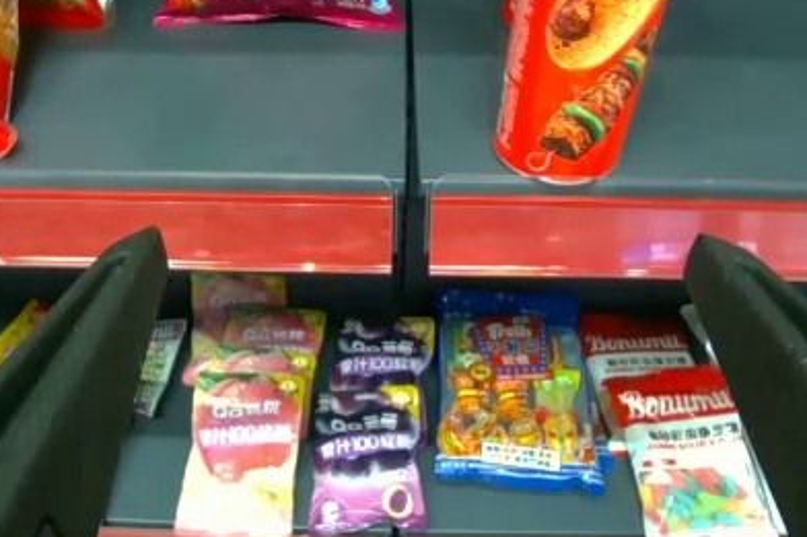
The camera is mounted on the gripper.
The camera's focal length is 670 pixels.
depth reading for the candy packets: 689 millimetres
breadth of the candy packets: 151 millimetres
